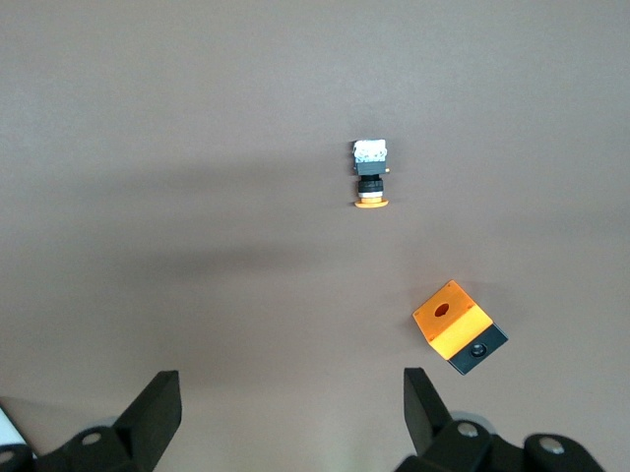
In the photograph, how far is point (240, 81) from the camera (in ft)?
1.381

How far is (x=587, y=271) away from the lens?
19.51 inches

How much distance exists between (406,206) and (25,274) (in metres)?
0.484

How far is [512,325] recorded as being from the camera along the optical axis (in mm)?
515

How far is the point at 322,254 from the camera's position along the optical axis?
48.0cm

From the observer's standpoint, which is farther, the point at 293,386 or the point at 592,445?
the point at 592,445

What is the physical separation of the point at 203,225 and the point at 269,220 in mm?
81

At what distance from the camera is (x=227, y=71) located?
1.370 ft

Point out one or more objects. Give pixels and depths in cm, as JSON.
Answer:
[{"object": "block", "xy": [458, 324], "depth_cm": 42.9}]

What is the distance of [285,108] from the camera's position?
431 mm

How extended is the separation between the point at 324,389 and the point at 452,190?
0.322 m

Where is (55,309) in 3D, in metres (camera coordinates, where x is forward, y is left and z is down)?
(0.489, 0.339, 0.093)

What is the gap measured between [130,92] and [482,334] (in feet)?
1.583

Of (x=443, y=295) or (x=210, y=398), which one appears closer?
(x=443, y=295)

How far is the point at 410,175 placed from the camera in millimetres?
456

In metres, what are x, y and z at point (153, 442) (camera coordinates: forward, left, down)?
(0.124, 0.054, 0.068)

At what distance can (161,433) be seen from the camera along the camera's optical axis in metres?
0.131

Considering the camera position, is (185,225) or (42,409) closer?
(185,225)
